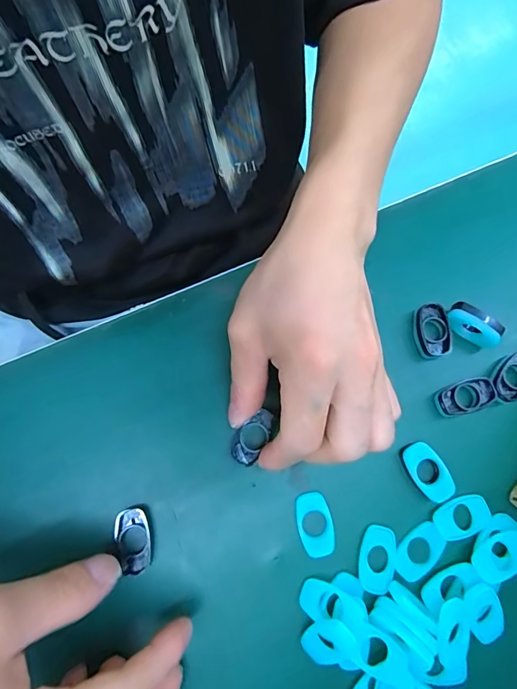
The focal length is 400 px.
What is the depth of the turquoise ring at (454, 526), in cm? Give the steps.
Edge pixels: (437, 530), (487, 505)
Real size ≈ 3.1 cm
Size in the image = √((487 - 437)² + (530 - 505)²) = 56 px
Depth = focal length · real size / size in the image = 400 · 3.1 / 56 = 22.1 cm
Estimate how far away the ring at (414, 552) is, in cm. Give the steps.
Edge pixels: (439, 532), (398, 574)
Real size ≈ 3.2 cm
Size in the image = √((439 - 398)² + (574 - 532)²) = 59 px
Depth = focal length · real size / size in the image = 400 · 3.2 / 59 = 21.7 cm
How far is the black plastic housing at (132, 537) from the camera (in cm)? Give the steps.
Edge pixels: (129, 508), (136, 575)
Real size ≈ 3.6 cm
Size in the image = √((136 - 129)² + (575 - 508)²) = 67 px
Depth = focal length · real size / size in the image = 400 · 3.6 / 67 = 21.5 cm
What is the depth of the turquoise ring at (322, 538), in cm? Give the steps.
Edge pixels: (308, 492), (321, 558)
Real size ≈ 3.7 cm
Size in the image = √((321 - 308)² + (558 - 492)²) = 67 px
Depth = focal length · real size / size in the image = 400 · 3.7 / 67 = 22.1 cm
